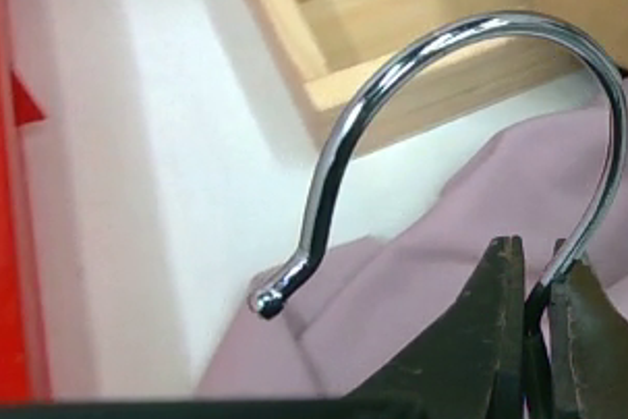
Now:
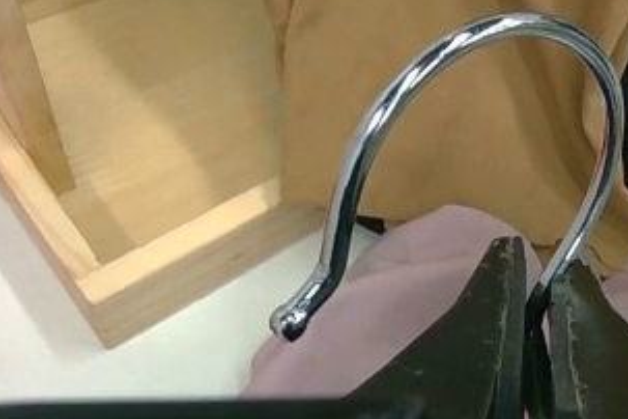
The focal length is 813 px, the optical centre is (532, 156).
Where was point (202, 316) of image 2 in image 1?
[422, 149]
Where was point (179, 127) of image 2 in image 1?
out of view
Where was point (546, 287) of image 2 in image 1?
on the gripper
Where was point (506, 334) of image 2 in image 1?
on the gripper
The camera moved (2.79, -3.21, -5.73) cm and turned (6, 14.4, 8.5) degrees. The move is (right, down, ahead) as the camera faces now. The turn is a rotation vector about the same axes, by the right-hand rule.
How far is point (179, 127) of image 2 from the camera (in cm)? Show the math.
Same point in image 1: out of view, so can't triangulate
Depth by eye ~ 48.3 cm
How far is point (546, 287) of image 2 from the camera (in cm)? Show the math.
Same point in image 1: it moves with the camera, so can't triangulate
Depth by eye ~ 11.8 cm
